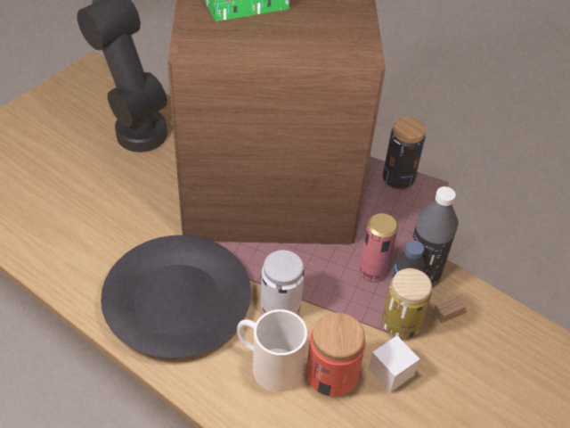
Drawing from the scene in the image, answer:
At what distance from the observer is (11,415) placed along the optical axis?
203.4cm

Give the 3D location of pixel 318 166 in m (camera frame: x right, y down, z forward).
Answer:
(0.056, -0.080, 1.294)

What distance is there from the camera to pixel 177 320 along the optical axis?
4.333ft

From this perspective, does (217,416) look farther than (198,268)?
No

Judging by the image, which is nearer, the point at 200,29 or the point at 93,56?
the point at 200,29

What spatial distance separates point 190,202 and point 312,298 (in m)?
0.273

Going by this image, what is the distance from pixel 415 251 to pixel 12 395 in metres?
1.302

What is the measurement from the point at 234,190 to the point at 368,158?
23.7 centimetres

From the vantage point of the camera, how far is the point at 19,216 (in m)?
1.466

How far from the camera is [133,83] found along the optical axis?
150.0 centimetres

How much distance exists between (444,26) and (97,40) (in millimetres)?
2150

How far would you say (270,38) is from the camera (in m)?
1.184

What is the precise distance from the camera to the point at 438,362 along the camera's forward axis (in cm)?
129.8

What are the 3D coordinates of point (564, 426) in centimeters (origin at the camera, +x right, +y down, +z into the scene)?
(44.4, 33.8, 123.1)

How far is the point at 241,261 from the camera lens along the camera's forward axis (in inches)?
55.71

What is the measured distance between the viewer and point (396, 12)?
3.324 meters
